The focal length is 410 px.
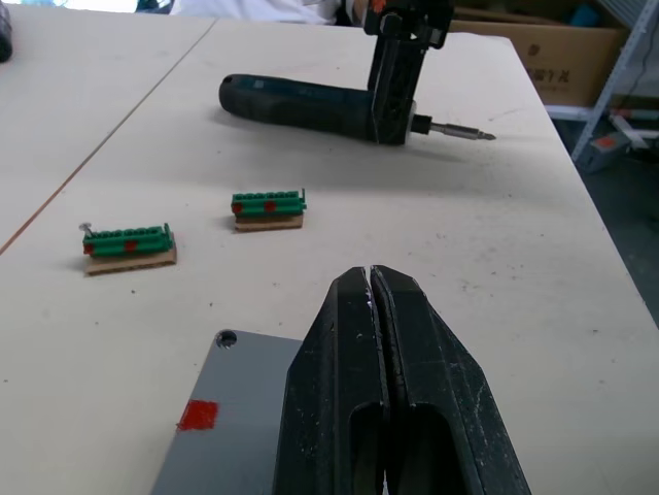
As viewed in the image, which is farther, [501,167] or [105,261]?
[501,167]

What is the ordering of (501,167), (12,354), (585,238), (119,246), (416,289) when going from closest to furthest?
(416,289)
(12,354)
(119,246)
(585,238)
(501,167)

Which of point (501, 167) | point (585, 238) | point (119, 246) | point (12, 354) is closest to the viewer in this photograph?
point (12, 354)

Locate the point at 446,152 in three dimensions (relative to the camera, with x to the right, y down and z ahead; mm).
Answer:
(97, -79, 339)

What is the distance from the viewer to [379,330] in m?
0.07

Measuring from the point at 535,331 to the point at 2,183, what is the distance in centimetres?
37.0

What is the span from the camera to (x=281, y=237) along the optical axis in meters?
0.26

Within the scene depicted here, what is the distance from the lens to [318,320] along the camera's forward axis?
78 mm

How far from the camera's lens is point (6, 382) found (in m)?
0.19

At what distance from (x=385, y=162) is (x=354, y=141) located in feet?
0.12

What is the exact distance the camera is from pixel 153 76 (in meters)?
0.42

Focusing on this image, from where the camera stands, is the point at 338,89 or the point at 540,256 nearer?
the point at 540,256

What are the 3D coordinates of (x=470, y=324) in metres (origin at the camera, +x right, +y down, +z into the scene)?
(0.076, 0.043, 0.221)

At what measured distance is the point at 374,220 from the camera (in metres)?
0.28

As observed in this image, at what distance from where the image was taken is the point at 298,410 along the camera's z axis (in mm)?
61

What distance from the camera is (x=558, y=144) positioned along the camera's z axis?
14.12 inches

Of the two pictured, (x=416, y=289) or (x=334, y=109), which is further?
(x=334, y=109)

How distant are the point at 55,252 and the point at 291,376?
0.24 meters

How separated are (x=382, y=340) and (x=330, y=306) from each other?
0.01 metres

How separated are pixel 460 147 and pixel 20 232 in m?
0.33

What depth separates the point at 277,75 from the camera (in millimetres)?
426

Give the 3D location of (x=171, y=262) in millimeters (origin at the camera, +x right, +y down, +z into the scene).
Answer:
(-95, 10, 242)

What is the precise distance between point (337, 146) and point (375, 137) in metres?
0.03
